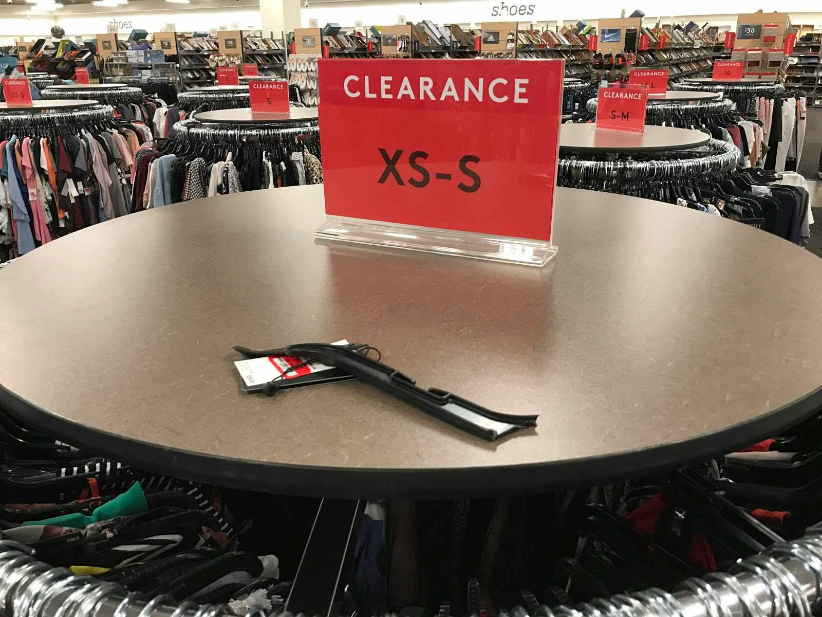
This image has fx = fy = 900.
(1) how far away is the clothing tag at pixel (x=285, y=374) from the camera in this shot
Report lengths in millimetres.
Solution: About 691 mm.
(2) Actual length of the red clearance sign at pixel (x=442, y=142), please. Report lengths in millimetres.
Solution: About 249 mm.
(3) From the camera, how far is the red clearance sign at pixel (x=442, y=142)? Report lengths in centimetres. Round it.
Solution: About 94 cm.
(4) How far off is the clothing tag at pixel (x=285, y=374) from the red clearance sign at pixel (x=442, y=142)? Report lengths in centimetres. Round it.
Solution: About 36 cm.
